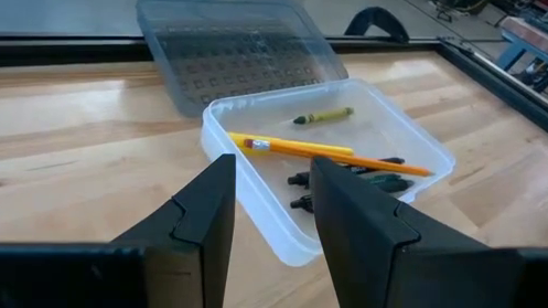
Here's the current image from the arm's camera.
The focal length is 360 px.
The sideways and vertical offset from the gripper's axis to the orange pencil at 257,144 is 2 millimetres to the left and 66 millimetres down.
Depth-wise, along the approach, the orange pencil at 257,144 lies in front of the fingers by 164 millimetres.
